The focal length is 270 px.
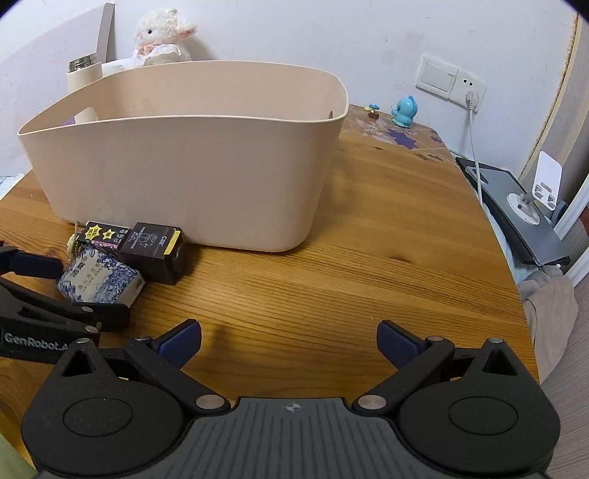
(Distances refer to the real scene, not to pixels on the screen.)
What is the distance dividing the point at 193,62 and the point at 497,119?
2.264ft

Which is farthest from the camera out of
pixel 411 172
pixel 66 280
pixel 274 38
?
pixel 274 38

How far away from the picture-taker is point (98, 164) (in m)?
0.151

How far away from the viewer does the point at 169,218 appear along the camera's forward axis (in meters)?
0.191

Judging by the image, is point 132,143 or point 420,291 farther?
point 420,291

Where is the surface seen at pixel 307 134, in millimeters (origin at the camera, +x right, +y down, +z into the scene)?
(8, -68, 139)

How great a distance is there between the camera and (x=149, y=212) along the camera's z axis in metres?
0.187

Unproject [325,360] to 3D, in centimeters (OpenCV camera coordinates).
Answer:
(2.2, 6.8, 17.5)

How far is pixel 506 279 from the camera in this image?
247 millimetres

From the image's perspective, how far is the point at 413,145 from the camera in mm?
446

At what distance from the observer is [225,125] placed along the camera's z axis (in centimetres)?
13.1

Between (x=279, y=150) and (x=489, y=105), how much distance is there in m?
0.667

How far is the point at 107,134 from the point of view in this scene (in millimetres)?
131

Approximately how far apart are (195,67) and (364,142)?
28.4cm

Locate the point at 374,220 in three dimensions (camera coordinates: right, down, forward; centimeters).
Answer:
(8.5, -4.0, 27.8)

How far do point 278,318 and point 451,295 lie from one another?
0.160 meters

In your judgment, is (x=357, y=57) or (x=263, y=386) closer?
(x=263, y=386)

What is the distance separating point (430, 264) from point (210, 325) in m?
0.207

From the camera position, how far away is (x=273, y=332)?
0.605 feet

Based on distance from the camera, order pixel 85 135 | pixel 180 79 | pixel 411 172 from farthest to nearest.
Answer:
1. pixel 411 172
2. pixel 180 79
3. pixel 85 135

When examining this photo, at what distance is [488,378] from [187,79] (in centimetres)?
38.8

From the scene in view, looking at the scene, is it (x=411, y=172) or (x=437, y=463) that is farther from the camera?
(x=411, y=172)

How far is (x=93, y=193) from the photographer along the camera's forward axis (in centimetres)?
17.4
